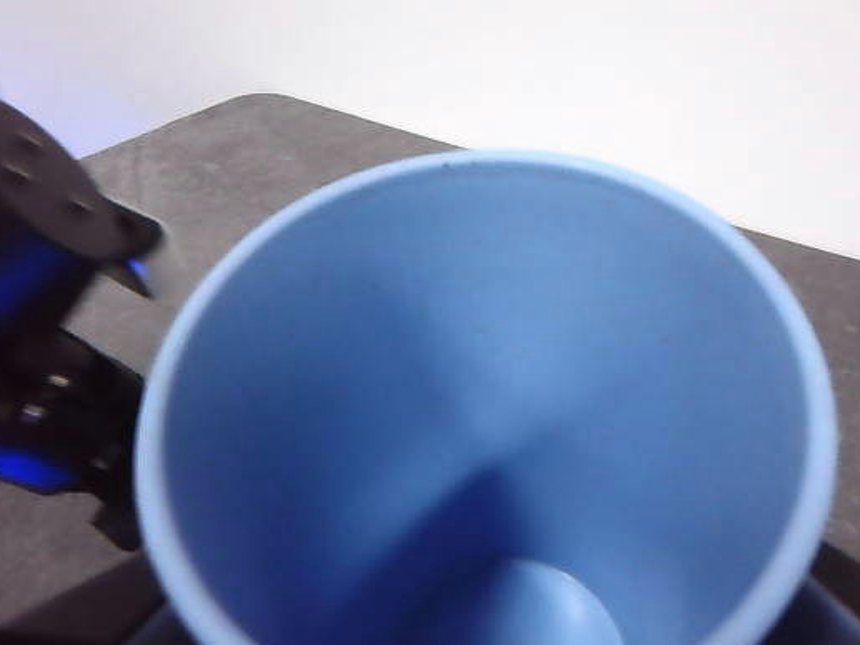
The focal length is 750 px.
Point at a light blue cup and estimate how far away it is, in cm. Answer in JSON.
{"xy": [487, 420], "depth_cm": 13.8}
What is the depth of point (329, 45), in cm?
96.7
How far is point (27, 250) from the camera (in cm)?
24.0
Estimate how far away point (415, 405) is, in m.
0.13
